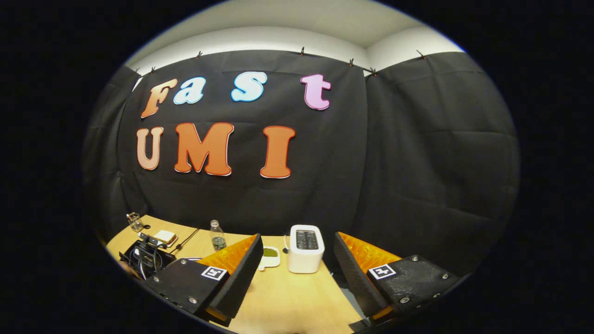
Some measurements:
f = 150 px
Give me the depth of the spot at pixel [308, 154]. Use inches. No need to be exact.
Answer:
Roughly 31 in.
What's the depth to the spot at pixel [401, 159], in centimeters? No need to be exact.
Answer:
Roughly 65 cm.
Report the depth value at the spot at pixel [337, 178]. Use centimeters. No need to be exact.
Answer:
Roughly 83 cm.
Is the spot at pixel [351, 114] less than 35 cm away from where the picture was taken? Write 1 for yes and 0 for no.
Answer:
0
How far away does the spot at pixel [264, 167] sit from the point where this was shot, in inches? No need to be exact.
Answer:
Roughly 30 in.
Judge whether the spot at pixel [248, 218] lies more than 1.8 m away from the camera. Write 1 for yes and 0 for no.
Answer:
0
